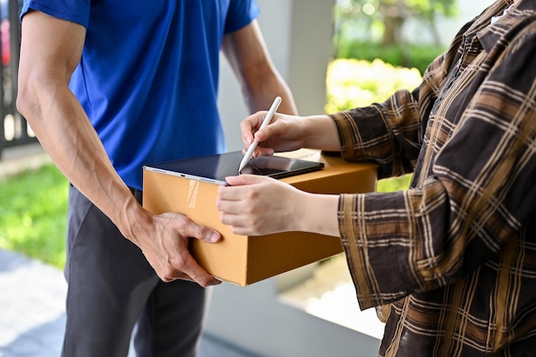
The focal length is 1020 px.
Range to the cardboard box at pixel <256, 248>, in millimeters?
1620 millimeters
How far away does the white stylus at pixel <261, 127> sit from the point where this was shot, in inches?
70.8 inches
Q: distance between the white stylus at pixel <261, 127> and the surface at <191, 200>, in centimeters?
21.0 centimeters
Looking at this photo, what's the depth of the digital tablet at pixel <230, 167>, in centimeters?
172.5 centimeters
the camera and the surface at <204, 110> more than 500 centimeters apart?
Nope
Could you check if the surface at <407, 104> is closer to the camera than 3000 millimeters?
Yep
